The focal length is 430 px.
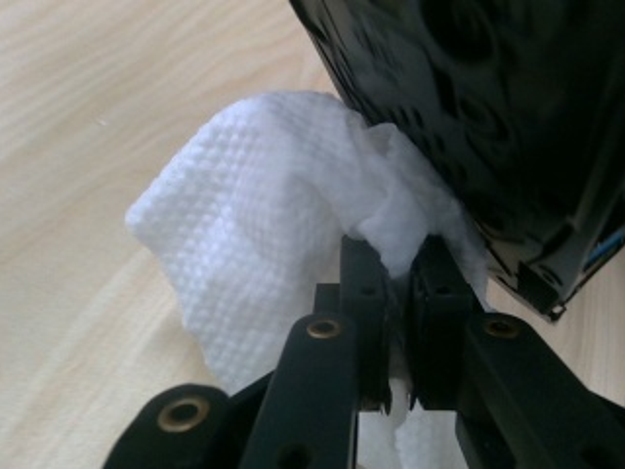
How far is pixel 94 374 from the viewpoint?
0.130 meters

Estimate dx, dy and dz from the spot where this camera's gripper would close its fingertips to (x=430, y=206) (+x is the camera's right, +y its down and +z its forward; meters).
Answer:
(0.007, -0.014, -0.022)

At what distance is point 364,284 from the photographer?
78mm

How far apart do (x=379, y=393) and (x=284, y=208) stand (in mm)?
43

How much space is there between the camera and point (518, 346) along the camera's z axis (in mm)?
61

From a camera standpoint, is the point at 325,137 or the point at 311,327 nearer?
the point at 311,327

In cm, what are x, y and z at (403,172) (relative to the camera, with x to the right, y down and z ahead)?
(2.0, -1.3, 9.0)

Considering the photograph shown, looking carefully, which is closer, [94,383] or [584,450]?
[584,450]

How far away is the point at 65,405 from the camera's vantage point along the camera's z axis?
124 millimetres

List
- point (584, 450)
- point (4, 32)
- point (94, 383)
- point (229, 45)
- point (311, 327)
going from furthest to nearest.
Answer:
point (229, 45) → point (4, 32) → point (94, 383) → point (311, 327) → point (584, 450)

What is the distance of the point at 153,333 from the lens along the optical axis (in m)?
0.139

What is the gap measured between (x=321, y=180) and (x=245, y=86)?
0.144 m

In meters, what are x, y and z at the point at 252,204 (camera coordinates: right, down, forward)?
(-0.013, -0.007, 0.096)

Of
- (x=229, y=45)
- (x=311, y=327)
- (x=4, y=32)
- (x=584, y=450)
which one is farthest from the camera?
(x=229, y=45)

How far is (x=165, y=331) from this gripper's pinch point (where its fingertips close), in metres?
0.076

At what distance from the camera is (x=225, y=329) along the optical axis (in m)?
0.108

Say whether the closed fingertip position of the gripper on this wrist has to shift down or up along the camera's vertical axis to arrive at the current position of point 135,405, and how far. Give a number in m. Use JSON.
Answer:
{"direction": "down", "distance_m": 0.042}

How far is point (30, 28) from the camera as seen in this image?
0.666 feet

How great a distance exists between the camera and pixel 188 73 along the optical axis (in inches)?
8.33

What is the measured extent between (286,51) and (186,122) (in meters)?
0.082

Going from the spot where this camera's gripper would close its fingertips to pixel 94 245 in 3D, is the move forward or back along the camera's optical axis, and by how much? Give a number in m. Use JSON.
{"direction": "forward", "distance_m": 0.039}

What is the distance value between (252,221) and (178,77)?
0.141 m

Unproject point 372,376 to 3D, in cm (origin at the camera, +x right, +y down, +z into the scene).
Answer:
(1.1, 2.6, 7.6)

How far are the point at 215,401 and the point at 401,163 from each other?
0.058 m

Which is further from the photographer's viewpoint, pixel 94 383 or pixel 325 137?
pixel 94 383

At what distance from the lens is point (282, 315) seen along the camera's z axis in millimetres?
104

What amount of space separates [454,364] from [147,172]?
0.142 m
